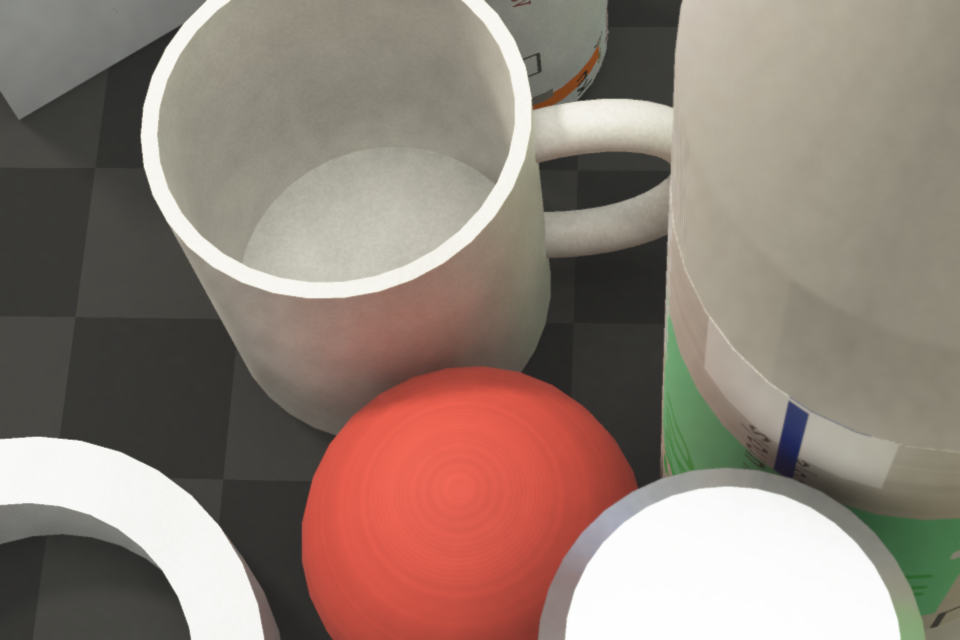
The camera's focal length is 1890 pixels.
which nearer the ball located at (454,507) or the mug located at (375,189): the ball
farther from camera (the spot at pixel (942,596) vs the spot at pixel (124,1)): the spot at pixel (124,1)
Distance (the ball located at (454,507), the mug located at (375,189)): 5 inches
